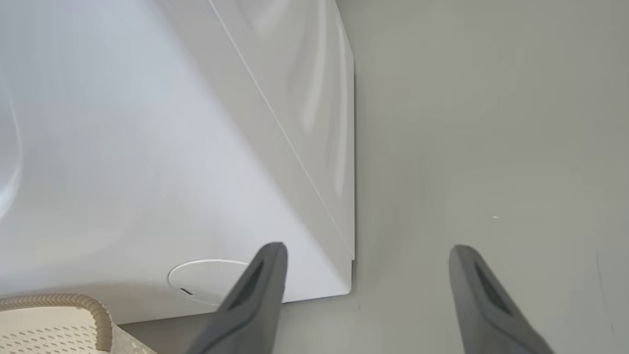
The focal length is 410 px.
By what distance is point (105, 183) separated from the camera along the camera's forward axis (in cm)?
27.8

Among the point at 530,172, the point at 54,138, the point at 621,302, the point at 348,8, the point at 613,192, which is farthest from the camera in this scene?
the point at 348,8

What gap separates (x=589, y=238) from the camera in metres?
0.35

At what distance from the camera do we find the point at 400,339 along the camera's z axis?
0.37m

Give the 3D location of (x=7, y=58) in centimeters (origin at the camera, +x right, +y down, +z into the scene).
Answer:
(-14.4, -5.6, 20.3)

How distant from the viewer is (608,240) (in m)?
0.35

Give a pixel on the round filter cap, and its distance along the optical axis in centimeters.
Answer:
(206, 282), 39.3 centimeters

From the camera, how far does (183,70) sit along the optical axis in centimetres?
20.5

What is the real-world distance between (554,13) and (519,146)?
251mm

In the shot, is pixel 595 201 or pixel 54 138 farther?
pixel 595 201

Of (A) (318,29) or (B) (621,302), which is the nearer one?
(B) (621,302)

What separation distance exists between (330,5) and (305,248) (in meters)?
0.34

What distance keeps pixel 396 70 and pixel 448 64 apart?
0.08m

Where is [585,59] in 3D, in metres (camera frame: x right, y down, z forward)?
(0.344, -0.150, 0.481)

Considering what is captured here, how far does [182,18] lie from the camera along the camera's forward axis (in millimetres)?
202

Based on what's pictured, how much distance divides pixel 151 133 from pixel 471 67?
456mm

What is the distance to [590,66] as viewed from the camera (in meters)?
0.47

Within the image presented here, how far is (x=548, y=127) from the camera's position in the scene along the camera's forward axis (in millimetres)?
445
